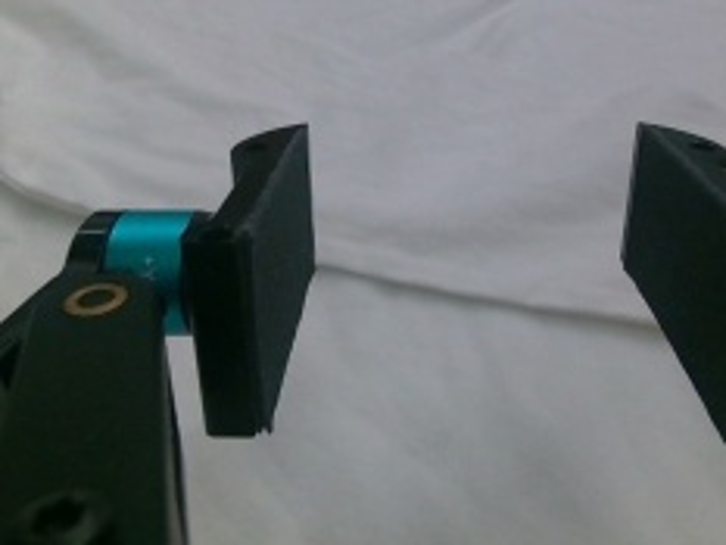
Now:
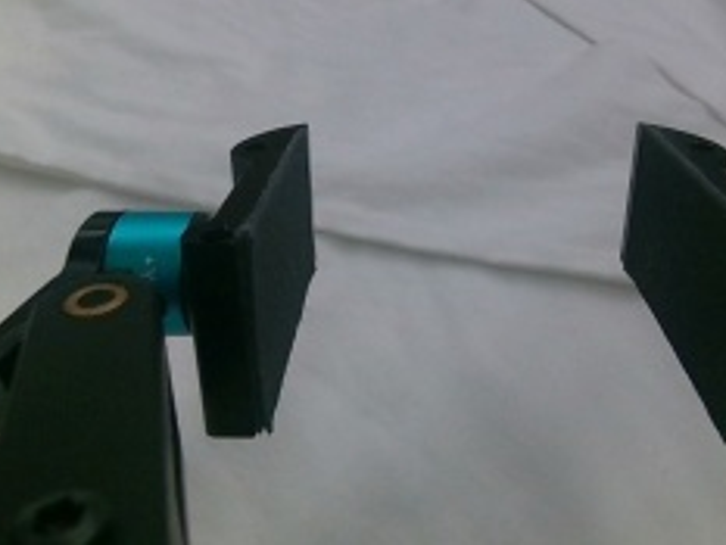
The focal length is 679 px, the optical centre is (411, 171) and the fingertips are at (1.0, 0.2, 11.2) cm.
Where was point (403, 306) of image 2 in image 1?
[445, 348]
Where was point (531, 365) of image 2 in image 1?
[567, 407]
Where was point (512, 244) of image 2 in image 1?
[547, 288]
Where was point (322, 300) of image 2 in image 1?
[367, 340]
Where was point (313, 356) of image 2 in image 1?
[361, 398]
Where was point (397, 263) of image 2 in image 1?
[438, 306]
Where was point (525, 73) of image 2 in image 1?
[556, 118]
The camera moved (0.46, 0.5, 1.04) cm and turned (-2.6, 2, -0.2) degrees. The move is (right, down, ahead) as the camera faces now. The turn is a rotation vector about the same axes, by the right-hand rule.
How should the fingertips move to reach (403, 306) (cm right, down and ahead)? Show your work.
In image 1: (445, 348)
Lens distortion: small
Corrected for the turn = (445, 348) rotated by (2.6, -2, 0.2) degrees = (420, 315)
Shift in x = 420 - 403 = 17 px
Pixels from centre = 420 - 411 = 9 px
Depth = (focal length * move right - pixels from centre * move ahead) / shift = (679 * 0.46 - 9 * 1.04) / 17 = (312.34 - 9.36) / 17 = 302.98 / 17 = 17.8 cm
Right of the camera = (x - centre x) * depth / focal length = (403 - 411) * 17.8 / 679 = -0.2 cm
Down from the camera = (y - centre y) * depth / focal length = (306 - 171) * 17.8 / 679 = 3.5 cm
Offset = (right, down, depth) - fingertips = (-0.2, 3.5, 17.8) - (1.0, 0.2, 11.2) = (-1.2, 3.3, 6.6) cm
Between the fingers? no
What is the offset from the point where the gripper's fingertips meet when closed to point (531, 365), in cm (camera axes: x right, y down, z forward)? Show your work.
In image 1: (567, 407)
Lens distortion: small
Corrected for the turn = (567, 407) rotated by (2.6, -2, 0.2) degrees = (539, 372)
Shift in x = 539 - 531 = 8 px, too small to triangulate
Depth ~ 17.2 cm
Right of the camera = (x - centre x) * depth / focal length = (531 - 411) * 17.2 / 679 = 3.0 cm
Down from the camera = (y - centre y) * depth / focal length = (365 - 171) * 17.2 / 679 = 4.9 cm
Offset = (right, down, depth) - fingertips = (3.0, 4.9, 17.2) - (1.0, 0.2, 11.2) = (2.0, 4.7, 6.0) cm
Between the fingers? no
